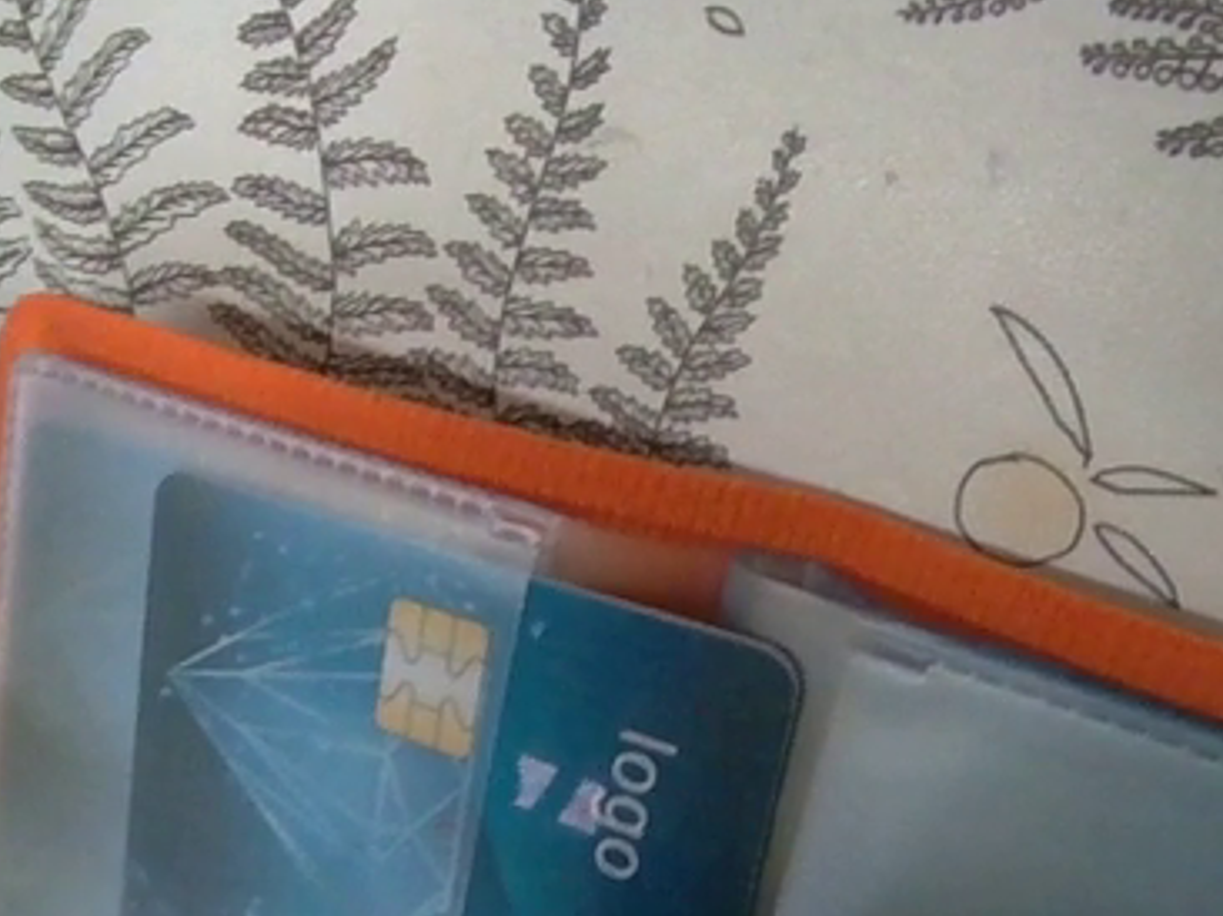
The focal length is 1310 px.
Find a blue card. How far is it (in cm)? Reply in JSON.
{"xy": [643, 720], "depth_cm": 9.6}
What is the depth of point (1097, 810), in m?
0.083
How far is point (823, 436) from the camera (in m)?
0.096
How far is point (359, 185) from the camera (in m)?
0.114
